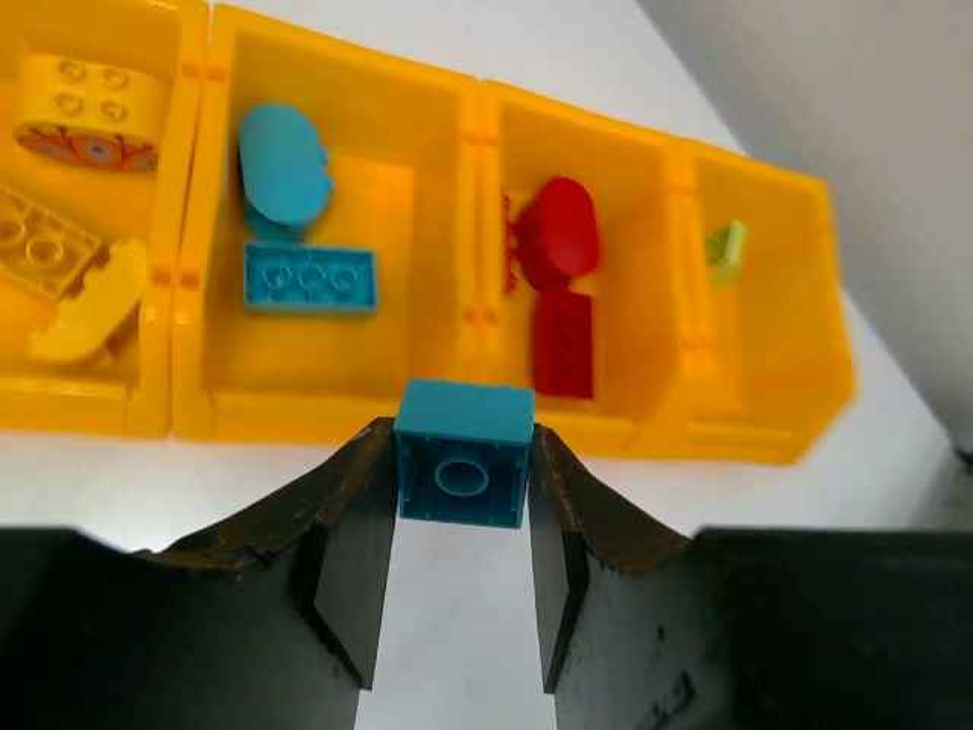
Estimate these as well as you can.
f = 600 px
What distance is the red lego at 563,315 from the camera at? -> 34.4 cm
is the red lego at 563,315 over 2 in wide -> nope
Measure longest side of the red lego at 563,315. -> 6.2 cm
